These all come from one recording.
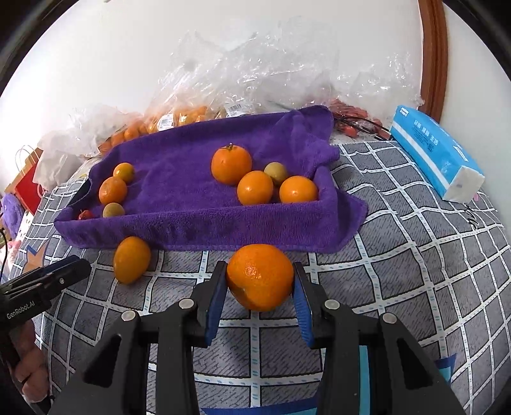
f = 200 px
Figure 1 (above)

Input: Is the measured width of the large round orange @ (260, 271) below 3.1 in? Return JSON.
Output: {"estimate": true}
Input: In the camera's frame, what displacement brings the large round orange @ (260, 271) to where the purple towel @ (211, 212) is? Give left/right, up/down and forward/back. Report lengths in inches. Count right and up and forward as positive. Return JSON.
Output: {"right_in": -1.3, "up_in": 1.2, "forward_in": 1.5}
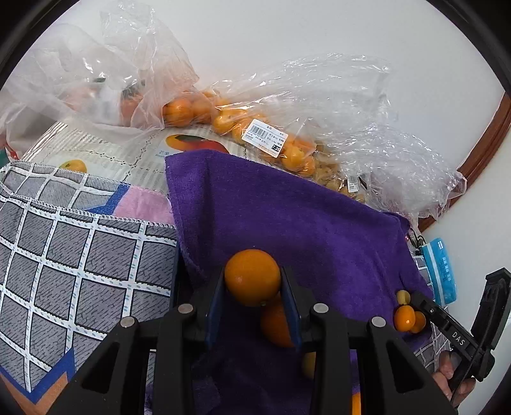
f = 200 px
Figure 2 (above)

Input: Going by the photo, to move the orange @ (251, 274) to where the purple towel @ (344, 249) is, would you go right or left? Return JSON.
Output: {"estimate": "right"}
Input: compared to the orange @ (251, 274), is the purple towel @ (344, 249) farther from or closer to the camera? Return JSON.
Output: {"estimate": "farther"}
